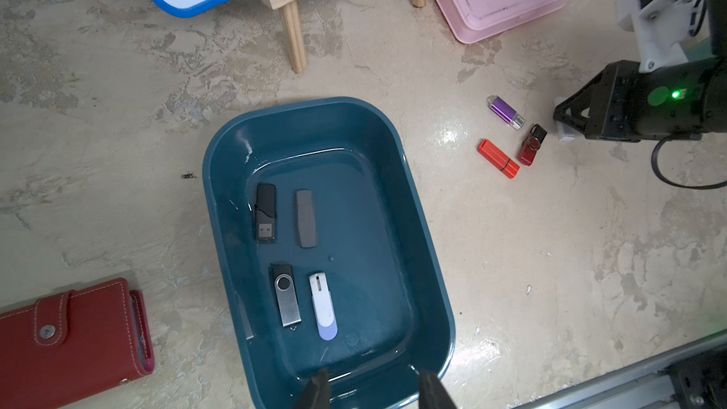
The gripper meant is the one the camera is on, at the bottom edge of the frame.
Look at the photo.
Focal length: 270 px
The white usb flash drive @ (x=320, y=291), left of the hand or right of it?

left

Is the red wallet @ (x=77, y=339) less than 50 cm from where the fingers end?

yes

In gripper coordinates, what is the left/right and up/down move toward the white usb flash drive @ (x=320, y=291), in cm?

left 5.6, down 7.7

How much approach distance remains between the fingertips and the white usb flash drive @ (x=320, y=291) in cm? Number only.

14.8

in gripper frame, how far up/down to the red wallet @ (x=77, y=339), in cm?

down 7.8

